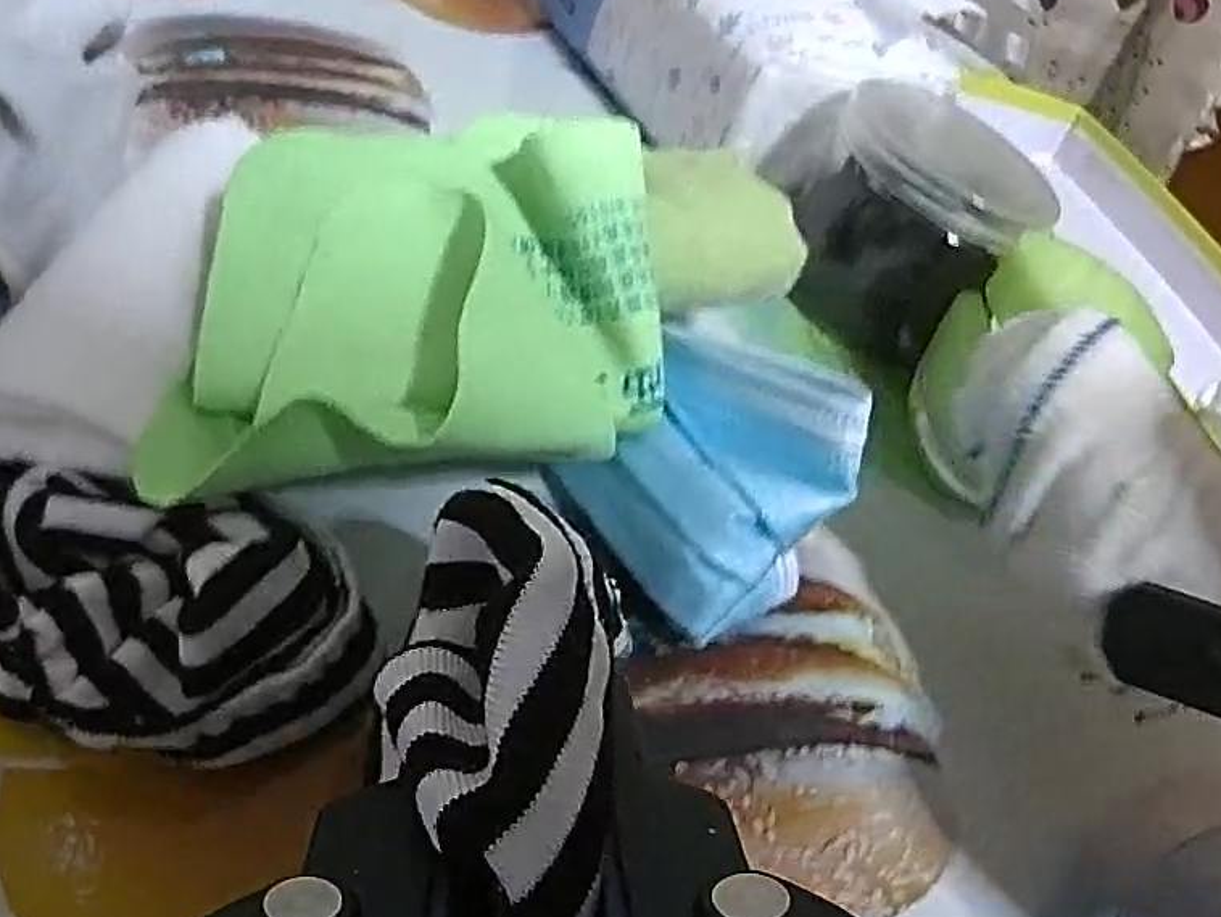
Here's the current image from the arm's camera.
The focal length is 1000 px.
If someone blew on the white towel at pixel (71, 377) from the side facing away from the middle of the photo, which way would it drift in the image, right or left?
Right.
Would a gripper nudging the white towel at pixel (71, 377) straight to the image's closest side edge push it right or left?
Left.
